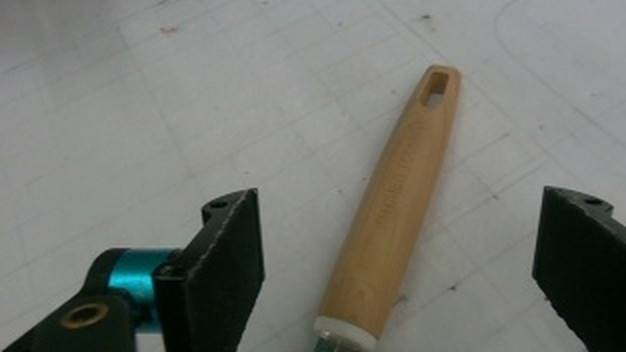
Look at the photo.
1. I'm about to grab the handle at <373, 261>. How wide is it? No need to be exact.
2 centimeters
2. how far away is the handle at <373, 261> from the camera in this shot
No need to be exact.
14 centimeters
